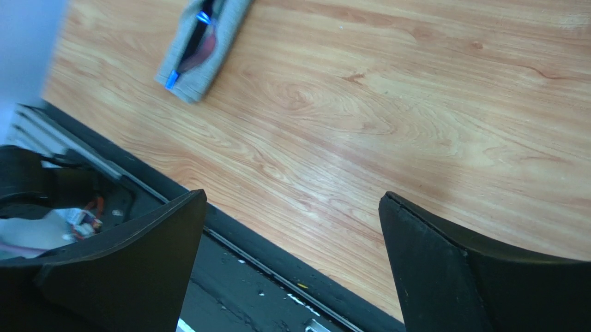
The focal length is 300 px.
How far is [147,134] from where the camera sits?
1.424 feet

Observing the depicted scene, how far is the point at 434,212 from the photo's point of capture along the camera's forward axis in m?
0.270

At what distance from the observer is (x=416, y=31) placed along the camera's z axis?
283 mm

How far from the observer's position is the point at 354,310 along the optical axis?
29.9 cm

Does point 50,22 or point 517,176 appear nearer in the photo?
point 517,176

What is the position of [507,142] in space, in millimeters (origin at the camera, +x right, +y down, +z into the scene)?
(182, -19, 249)

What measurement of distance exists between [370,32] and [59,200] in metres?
0.462

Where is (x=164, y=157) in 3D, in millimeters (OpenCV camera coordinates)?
(-179, -11, 417)

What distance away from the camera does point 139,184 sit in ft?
1.429

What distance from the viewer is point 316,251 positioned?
31.6 cm

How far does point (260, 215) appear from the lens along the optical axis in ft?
1.139

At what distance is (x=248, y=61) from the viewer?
364 millimetres

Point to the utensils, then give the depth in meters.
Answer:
[204, 37], 0.372 meters

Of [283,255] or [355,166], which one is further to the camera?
[283,255]

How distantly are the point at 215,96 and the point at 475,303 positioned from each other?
36.5 cm

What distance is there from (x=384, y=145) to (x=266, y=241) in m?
0.170

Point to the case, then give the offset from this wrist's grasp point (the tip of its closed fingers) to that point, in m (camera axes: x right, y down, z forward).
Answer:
(187,85), offset (-0.129, -0.117, 0.221)

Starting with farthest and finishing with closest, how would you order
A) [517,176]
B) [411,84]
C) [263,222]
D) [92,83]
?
[92,83], [263,222], [411,84], [517,176]

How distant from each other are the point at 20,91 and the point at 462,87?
0.790m
